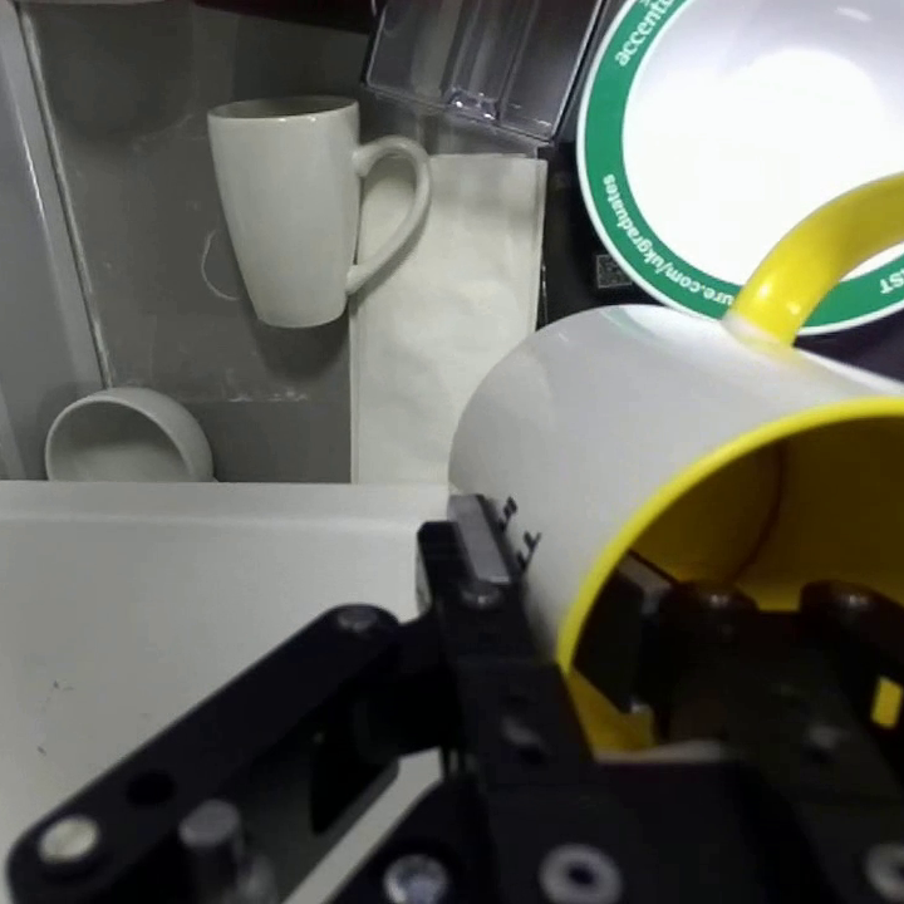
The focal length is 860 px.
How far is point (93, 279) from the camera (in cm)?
51.4
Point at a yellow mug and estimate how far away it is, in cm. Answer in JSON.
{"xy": [721, 401], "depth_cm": 12.2}
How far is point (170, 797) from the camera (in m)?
0.092
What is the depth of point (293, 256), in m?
0.412
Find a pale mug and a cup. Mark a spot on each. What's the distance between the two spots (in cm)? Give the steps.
Pale mug: at (290, 215), depth: about 40.0 cm
Cup: at (124, 440), depth: about 51.9 cm
Difference in the image plane: about 14.9 cm
Depth difference = 51.9 - 40.0 = 11.9 cm
Straight-line distance = sqrt(difference in the image plane^2 + depth difference^2) = sqrt(14.9^2 + 11.9^2) = 19.1 cm
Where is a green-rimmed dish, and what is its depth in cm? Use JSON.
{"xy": [824, 112], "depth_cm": 34.2}
